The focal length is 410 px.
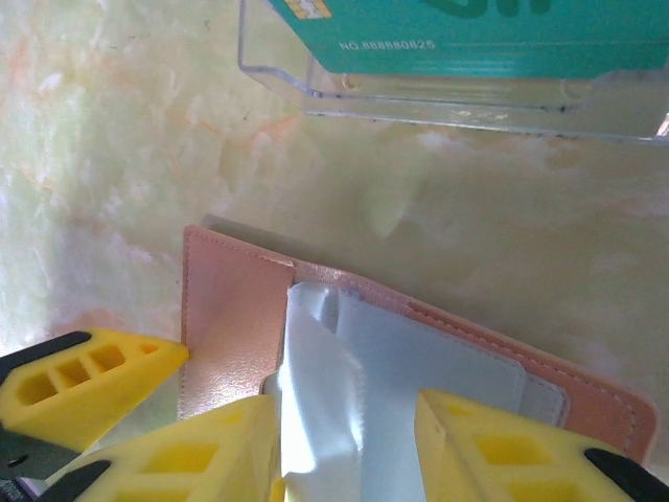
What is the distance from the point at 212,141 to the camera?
0.535 feet

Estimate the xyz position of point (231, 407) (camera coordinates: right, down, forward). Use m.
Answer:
(-0.022, 0.032, 0.083)

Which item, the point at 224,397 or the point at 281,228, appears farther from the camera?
the point at 224,397

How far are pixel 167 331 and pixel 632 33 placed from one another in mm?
194

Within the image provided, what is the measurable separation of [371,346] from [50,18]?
0.25m

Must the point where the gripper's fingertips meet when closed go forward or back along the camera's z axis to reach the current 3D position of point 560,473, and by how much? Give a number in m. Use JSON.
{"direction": "back", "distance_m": 0.035}

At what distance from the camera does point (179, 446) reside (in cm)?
7.1

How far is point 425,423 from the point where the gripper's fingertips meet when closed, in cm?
2.0

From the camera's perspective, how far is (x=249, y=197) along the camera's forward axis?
0.15m

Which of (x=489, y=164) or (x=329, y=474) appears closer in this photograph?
(x=489, y=164)

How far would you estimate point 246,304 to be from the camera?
0.15 meters

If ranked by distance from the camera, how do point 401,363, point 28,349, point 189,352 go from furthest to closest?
point 189,352 > point 28,349 > point 401,363

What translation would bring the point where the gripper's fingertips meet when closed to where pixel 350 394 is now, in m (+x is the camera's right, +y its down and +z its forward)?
(0.002, 0.008, 0.033)

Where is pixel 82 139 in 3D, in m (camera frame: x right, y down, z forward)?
(-0.138, -0.060, 0.217)

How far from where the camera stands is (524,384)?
0.334 ft

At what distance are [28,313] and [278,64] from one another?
257mm

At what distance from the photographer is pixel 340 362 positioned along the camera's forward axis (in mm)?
127

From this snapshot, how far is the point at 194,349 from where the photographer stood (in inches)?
6.88

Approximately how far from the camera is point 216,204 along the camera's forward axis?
0.17 metres

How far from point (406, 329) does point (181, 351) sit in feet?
0.34

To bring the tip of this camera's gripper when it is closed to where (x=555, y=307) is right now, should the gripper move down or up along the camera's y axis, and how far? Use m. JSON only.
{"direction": "up", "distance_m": 0.022}

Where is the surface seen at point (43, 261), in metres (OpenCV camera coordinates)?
(-0.187, 0.007, 0.256)

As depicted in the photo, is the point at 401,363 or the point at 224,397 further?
the point at 224,397

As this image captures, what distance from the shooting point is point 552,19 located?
3.07 inches

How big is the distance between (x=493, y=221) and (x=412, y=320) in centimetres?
3.5

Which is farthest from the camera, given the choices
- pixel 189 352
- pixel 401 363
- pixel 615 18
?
pixel 189 352

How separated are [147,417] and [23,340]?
0.485ft
